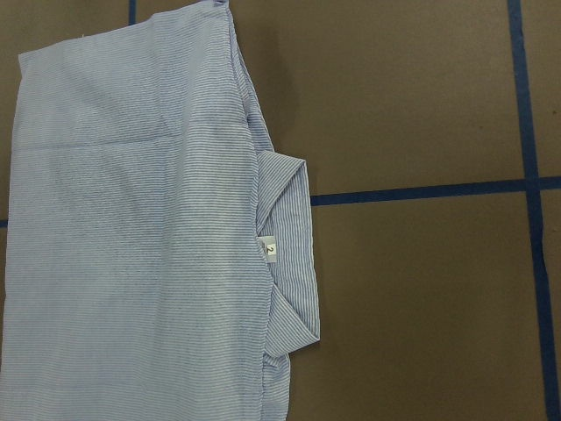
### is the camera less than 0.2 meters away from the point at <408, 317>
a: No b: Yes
a: No

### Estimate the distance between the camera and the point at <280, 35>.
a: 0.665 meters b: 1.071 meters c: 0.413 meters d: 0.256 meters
c: 0.413 meters

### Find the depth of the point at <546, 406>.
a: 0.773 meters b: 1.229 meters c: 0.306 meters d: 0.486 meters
c: 0.306 meters

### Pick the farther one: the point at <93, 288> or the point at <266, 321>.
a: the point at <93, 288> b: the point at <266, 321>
a: the point at <93, 288>

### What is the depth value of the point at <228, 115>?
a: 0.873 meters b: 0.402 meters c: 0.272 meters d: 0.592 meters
b: 0.402 meters

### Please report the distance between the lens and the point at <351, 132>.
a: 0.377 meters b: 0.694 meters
a: 0.377 meters

